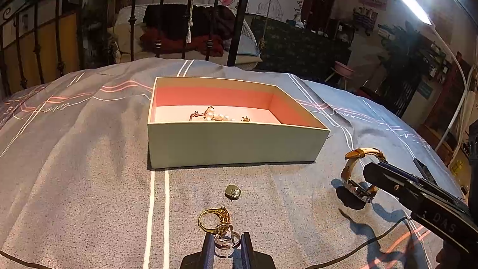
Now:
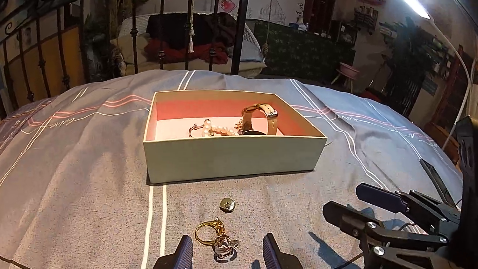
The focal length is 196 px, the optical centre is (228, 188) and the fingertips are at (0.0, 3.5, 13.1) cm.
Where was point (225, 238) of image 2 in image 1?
[229, 227]
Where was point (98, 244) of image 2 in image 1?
[96, 232]
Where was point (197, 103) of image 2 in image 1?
[198, 90]
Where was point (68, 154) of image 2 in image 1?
[63, 138]
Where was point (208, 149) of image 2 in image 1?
[215, 133]
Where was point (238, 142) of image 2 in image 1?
[245, 128]
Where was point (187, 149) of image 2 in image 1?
[192, 132]
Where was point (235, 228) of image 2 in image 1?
[242, 215]
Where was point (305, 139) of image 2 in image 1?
[308, 130]
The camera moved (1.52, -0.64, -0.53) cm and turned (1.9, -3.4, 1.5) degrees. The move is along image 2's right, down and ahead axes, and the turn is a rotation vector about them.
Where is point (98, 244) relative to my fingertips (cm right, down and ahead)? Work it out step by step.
Match in image 1: (96, 232)
Lens distortion: too large to triangulate
Estimated depth ≈ 12.9 cm
Right of the camera ≈ -10.6 cm
Down from the camera ≈ 4.6 cm
Offset = (right, down, depth) − fingertips = (-10.6, 4.6, 12.9) − (0.0, 3.5, 13.1) = (-10.6, 1.1, -0.2) cm
Between the fingers? no
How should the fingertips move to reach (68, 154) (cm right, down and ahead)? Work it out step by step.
Match in image 1: (63, 138)
Lens distortion: too large to triangulate
Estimated depth ≈ 20.6 cm
Right of the camera ≈ -22.6 cm
Down from the camera ≈ -4.8 cm
Offset = (right, down, depth) − fingertips = (-22.6, -4.8, 20.6) − (0.0, 3.5, 13.1) = (-22.6, -8.3, 7.5) cm
Between the fingers? no
